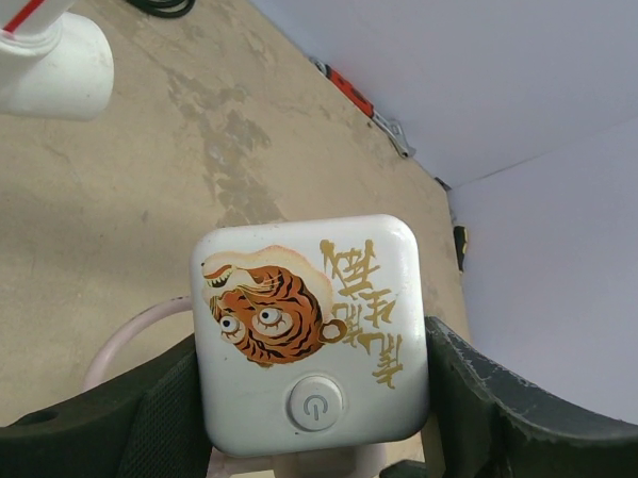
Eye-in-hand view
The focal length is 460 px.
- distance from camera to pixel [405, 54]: 68 cm
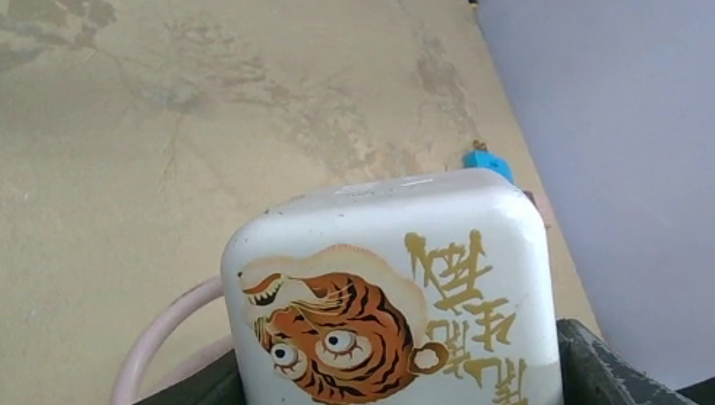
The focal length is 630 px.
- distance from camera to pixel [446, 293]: 10 cm
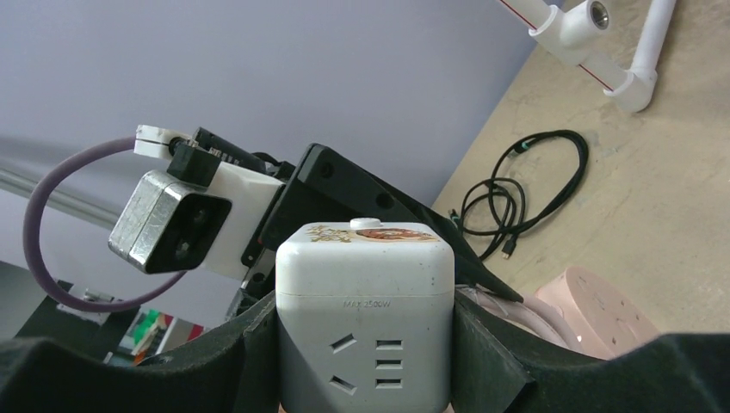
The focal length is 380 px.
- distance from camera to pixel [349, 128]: 74 cm
